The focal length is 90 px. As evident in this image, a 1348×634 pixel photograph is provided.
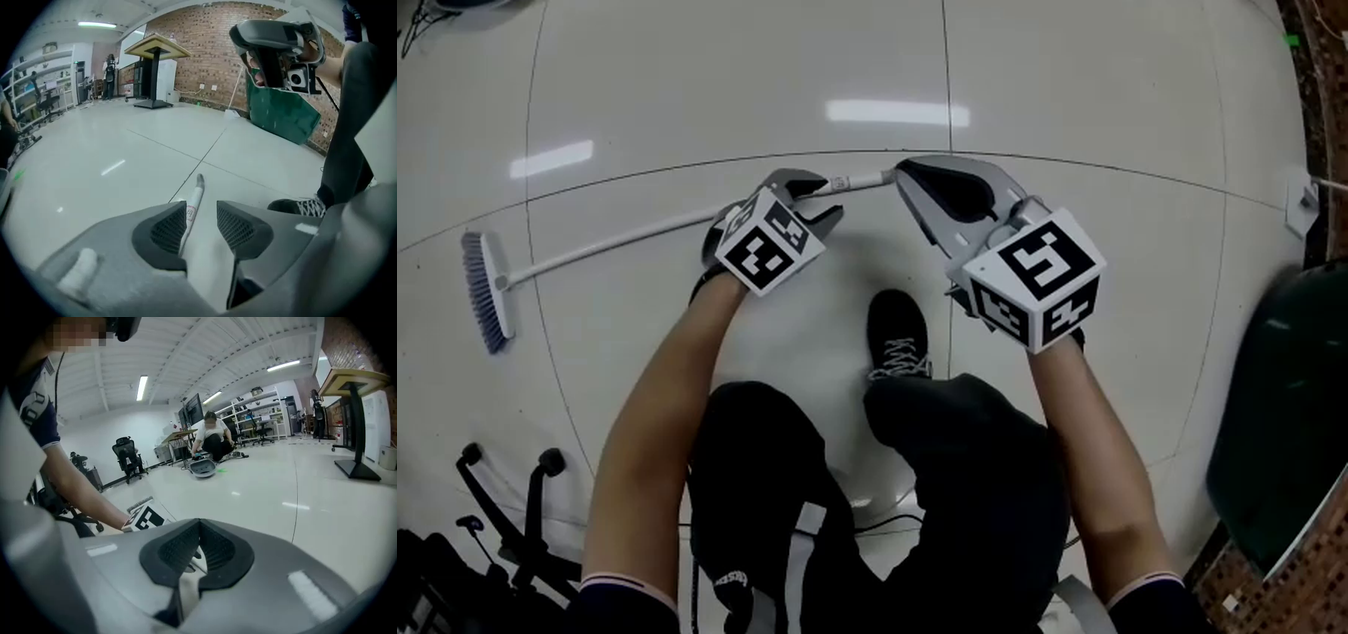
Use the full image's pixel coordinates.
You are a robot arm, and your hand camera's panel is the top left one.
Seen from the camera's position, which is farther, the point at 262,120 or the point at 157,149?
the point at 262,120

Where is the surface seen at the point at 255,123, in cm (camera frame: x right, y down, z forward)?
(69.8, -41.0, 103.4)

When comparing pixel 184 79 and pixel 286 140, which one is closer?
pixel 286 140

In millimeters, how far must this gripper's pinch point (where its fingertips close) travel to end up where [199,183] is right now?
118

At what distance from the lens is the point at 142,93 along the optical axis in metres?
1.652

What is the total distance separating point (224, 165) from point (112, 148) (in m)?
0.433

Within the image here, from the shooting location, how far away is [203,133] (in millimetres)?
521

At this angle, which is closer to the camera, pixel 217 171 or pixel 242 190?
pixel 242 190

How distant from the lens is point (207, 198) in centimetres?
21.0

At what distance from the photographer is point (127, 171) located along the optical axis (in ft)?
0.747

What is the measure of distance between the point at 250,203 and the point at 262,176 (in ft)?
0.440

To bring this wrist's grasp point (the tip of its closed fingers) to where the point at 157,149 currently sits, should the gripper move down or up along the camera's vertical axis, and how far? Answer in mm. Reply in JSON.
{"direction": "up", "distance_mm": 77}

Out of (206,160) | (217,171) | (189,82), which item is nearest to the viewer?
(217,171)

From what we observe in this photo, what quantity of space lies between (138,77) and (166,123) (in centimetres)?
213.7

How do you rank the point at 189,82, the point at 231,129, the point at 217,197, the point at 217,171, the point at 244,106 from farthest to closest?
the point at 189,82
the point at 244,106
the point at 231,129
the point at 217,171
the point at 217,197

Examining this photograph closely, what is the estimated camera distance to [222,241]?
13.5 centimetres

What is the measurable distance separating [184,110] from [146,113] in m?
0.436

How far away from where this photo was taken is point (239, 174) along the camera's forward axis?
292 mm

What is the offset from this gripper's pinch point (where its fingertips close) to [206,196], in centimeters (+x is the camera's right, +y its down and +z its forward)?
(0.7, 4.5, 10.3)

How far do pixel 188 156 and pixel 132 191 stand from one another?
0.672 feet

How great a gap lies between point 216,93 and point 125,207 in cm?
184.3

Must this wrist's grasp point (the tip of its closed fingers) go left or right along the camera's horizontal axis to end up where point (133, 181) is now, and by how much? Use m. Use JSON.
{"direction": "left", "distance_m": 0.181}

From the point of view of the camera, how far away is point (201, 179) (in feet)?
0.786

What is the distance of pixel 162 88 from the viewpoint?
1.511 meters

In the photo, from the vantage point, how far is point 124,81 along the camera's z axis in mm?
1762

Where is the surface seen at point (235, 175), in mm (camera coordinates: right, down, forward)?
(114, 64, 286)

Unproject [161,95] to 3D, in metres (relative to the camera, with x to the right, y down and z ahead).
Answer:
(-0.750, -1.181, 1.580)
